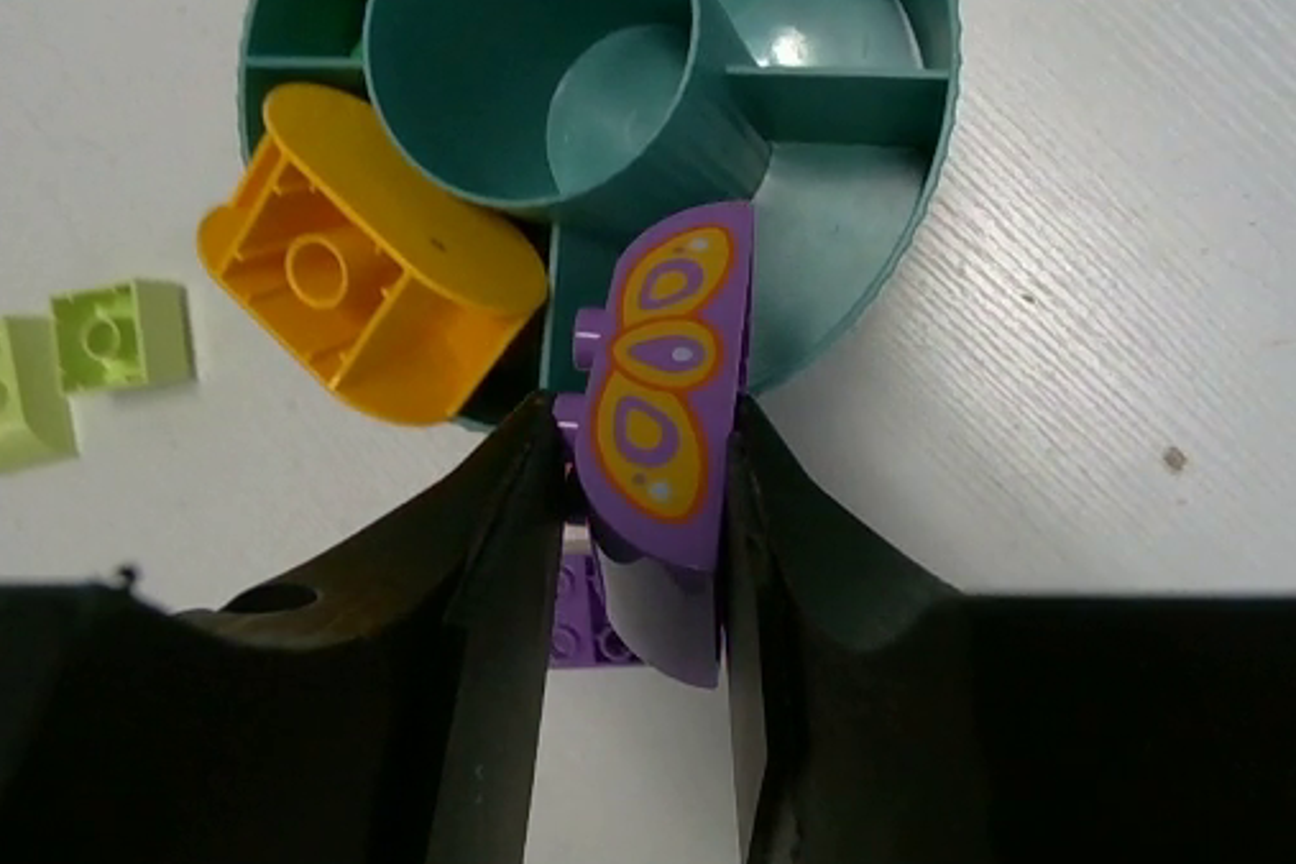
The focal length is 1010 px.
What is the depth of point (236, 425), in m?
0.316
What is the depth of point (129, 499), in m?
0.323
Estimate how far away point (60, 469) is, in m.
0.329
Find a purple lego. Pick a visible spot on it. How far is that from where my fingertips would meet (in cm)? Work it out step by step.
Where the fingertips would meet: pixel (645, 415), depth ≈ 14.9 cm
Purple lego: pixel (663, 351), depth ≈ 13.3 cm
Ahead = object depth - fingertip depth = 13.3 - 14.9 = -1.6 cm
Right of the fingertips ≈ 0.3 cm
Down from the fingertips ≈ -1.0 cm
Straight-line distance = √(ahead² + right² + down²) = √((-1.6)² + 0.3² + (-1.0)²) = 1.9 cm
